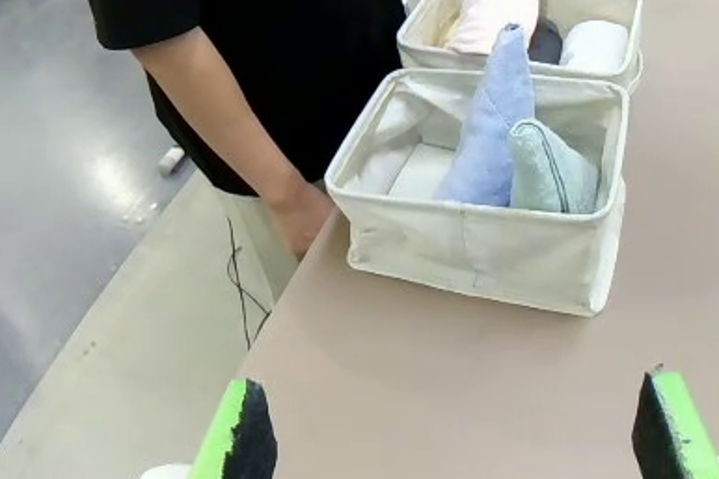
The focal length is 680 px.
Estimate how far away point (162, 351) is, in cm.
170.7
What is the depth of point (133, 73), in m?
2.708
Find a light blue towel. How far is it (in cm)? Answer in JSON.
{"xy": [557, 179], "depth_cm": 58.7}
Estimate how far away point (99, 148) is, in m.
2.358
